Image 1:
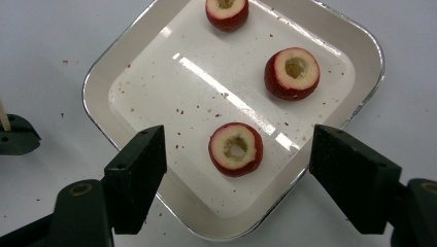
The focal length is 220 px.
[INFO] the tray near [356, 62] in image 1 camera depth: 13.6 cm
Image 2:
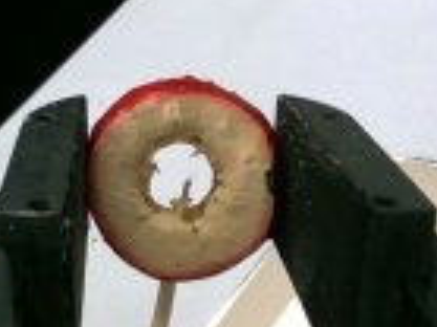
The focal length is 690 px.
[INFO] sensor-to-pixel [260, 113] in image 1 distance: 14.3 cm
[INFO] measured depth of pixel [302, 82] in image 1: 12.3 cm
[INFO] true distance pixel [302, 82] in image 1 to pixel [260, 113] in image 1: 3.2 cm
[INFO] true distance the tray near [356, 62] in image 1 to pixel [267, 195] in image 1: 9.7 cm
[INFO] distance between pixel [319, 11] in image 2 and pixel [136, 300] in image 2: 20.1 cm
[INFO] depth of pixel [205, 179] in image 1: 14.1 cm
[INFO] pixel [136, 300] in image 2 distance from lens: 30.3 cm
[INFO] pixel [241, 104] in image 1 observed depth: 14.7 cm
